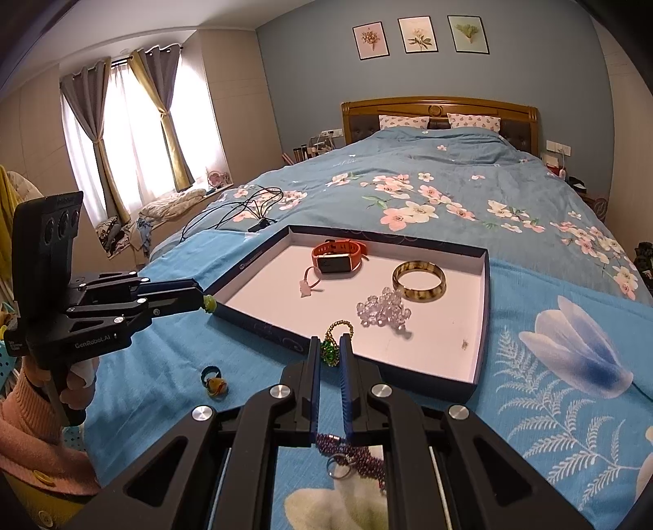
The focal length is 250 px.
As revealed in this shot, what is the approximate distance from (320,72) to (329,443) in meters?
2.85

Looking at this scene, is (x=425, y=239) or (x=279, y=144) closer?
(x=425, y=239)

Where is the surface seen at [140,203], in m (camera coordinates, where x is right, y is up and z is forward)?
(-1.840, 0.779, 1.864)

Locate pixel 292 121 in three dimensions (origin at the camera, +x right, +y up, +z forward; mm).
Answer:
(-413, 1850, 2428)

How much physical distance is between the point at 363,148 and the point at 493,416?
1.75 meters

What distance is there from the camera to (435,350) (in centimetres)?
20.1

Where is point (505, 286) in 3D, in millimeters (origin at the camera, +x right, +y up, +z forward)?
(204, -4, 238)

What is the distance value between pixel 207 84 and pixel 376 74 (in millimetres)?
1630

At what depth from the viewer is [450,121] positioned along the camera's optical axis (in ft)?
4.96

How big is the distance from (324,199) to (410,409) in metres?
0.68

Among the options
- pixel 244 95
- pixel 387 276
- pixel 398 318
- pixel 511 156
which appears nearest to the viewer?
pixel 398 318

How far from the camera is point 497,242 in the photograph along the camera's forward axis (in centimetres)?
43.7

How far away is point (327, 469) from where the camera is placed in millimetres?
138

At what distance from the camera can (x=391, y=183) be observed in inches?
28.37

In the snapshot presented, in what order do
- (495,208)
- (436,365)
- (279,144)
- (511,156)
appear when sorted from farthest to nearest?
(279,144), (511,156), (495,208), (436,365)

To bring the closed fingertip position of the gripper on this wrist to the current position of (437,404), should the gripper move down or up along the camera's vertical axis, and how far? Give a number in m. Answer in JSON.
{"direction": "down", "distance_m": 0.056}

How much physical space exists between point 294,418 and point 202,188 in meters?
2.72

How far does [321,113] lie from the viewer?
86.71 inches

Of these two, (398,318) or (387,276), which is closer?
(398,318)

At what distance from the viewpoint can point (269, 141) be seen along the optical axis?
2550mm

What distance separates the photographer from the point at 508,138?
1.32 m

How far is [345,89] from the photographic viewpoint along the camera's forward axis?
1919mm

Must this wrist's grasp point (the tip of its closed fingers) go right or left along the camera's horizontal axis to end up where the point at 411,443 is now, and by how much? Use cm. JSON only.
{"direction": "right", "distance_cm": 1.9}

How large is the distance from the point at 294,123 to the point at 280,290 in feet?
9.25

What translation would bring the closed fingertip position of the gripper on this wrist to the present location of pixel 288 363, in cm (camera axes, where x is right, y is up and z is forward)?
(-3.8, -3.8, 9.2)

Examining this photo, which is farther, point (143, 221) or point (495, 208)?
point (143, 221)

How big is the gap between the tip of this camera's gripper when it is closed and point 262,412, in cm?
6.8
